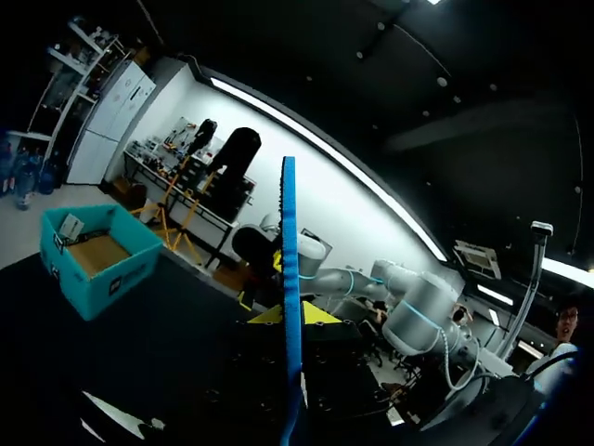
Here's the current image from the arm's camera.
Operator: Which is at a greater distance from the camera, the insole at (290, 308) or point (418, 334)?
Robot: point (418, 334)
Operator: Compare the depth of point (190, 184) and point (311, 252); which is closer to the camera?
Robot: point (311, 252)
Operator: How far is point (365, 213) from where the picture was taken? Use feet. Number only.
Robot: 11.2
